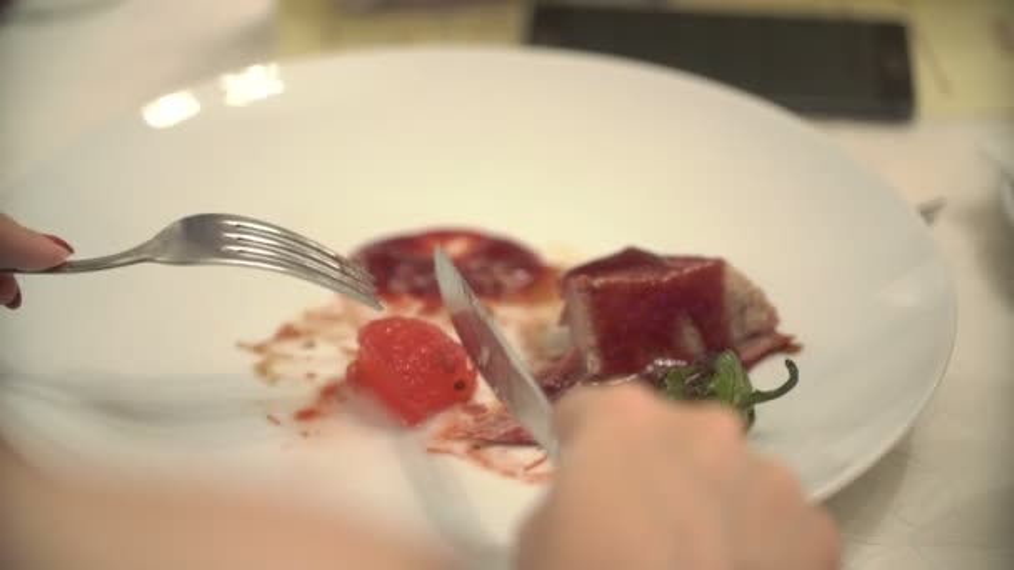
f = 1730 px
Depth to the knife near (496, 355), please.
50.6 cm
